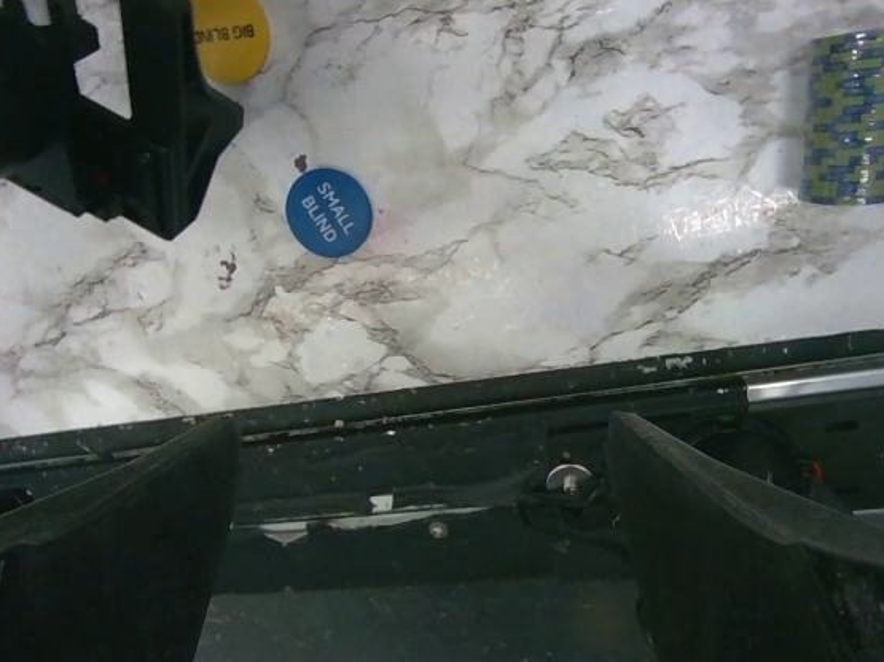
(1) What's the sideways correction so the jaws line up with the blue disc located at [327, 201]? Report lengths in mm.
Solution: Left by 58mm
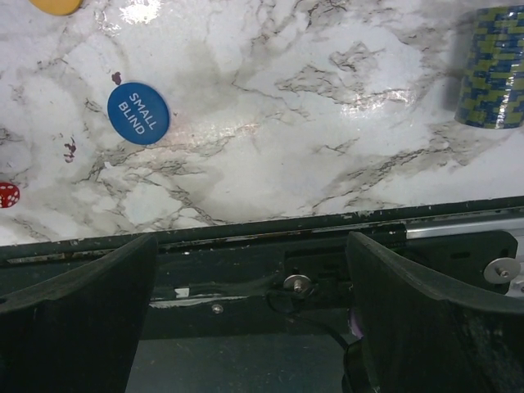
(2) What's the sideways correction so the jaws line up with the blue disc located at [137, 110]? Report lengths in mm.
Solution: Left by 93mm
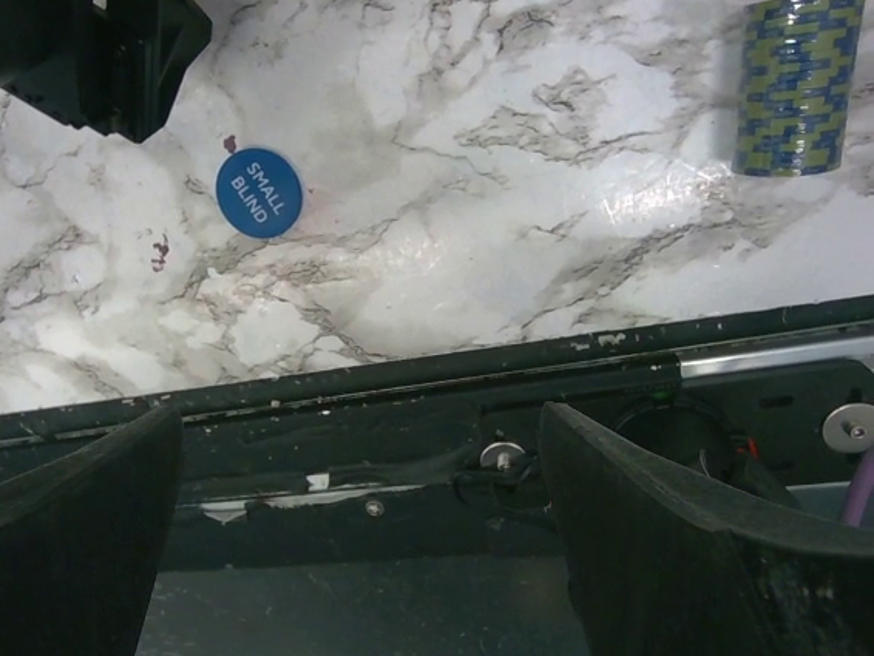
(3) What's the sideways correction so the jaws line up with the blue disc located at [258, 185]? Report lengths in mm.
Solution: Left by 62mm
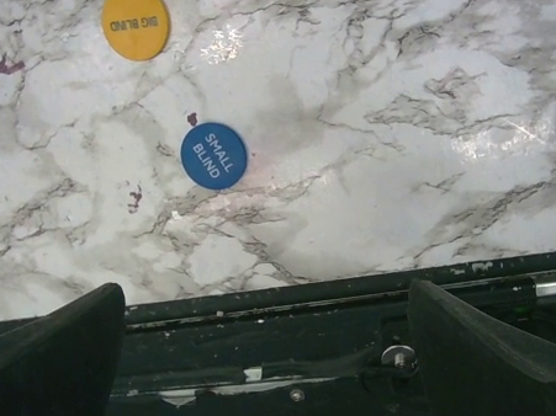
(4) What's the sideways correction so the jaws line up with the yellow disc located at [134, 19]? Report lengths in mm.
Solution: Left by 93mm
